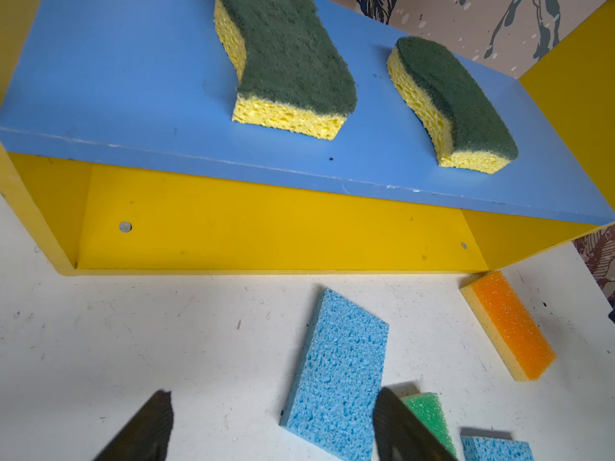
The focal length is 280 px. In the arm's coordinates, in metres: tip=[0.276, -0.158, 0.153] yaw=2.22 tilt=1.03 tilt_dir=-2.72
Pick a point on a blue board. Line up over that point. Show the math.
Blue board: at (122, 90)
Where the gripper would land: (201, 409)
Gap right in the picture ≈ -0.073 m
Gap up in the picture ≈ 0.119 m
Picture right, in the arm's axes = (cos(yaw), sin(yaw)) = (cos(2.22), sin(2.22)) = (-0.605, 0.797)
Picture up, in the arm's axes = (-sin(yaw), cos(yaw)) = (-0.797, -0.605)
Move = gap right · picture right + gap up · picture up = -0.073 · (-0.605, 0.797) + 0.119 · (-0.797, -0.605) = (-0.051, -0.130) m
Goal = tip + move = (0.276, -0.158) + (-0.051, -0.130) = (0.225, -0.288) m
Distance to move = √((-0.051)² + (-0.130)²) = 0.140 m
Lined up already (within 0.02 m)? 0.140 ≥ 0.02, so no
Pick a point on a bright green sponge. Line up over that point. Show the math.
Bright green sponge: at (423, 403)
Where the gripper would land: (201, 409)
Gap right in the picture ≈ 0.195 m
Gap up in the picture ≈ 0.004 m
Picture right, in the arm's axes = (cos(yaw), sin(yaw)) = (cos(2.22), sin(2.22)) = (-0.605, 0.797)
Picture up, in the arm's axes = (-sin(yaw), cos(yaw)) = (-0.797, -0.605)
Move = gap right · picture right + gap up · picture up = 0.195 · (-0.605, 0.797) + 0.004 · (-0.797, -0.605) = (-0.121, 0.153) m
Goal = tip + move = (0.276, -0.158) + (-0.121, 0.153) = (0.155, -0.005) m
Distance to move = √((-0.121)² + 0.153²) = 0.195 m
Lined up already (within 0.02 m)? 0.195 ≥ 0.02, so no
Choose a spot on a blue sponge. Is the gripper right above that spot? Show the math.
Blue sponge: at (334, 389)
Where the gripper would land: (201, 409)
Gap right in the picture ≈ 0.107 m
Gap up in the picture ≈ 0.014 m
Picture right, in the arm's axes = (cos(yaw), sin(yaw)) = (cos(2.22), sin(2.22)) = (-0.605, 0.797)
Picture up, in the arm's axes = (-sin(yaw), cos(yaw)) = (-0.797, -0.605)
Move = gap right · picture right + gap up · picture up = 0.107 · (-0.605, 0.797) + 0.014 · (-0.797, -0.605) = (-0.076, 0.077) m
Goal = tip + move = (0.276, -0.158) + (-0.076, 0.077) = (0.200, -0.081) m
Distance to move = √((-0.076)² + 0.077²) = 0.108 m
Lined up (within 0.02 m)? 0.108 ≥ 0.02, so no
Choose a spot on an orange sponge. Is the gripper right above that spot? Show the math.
Orange sponge: at (513, 333)
Where the gripper would land: (201, 409)
Gap right in the picture ≈ 0.364 m
Gap up in the picture ≈ 0.075 m
Picture right, in the arm's axes = (cos(yaw), sin(yaw)) = (cos(2.22), sin(2.22)) = (-0.605, 0.797)
Picture up, in the arm's axes = (-sin(yaw), cos(yaw)) = (-0.797, -0.605)
Move = gap right · picture right + gap up · picture up = 0.364 · (-0.605, 0.797) + 0.075 · (-0.797, -0.605) = (-0.280, 0.245) m
Goal = tip + move = (0.276, -0.158) + (-0.280, 0.245) = (-0.004, 0.087) m
Distance to move = √((-0.280)² + 0.245²) = 0.372 m
Lined up (within 0.02 m)? 0.372 ≥ 0.02, so no
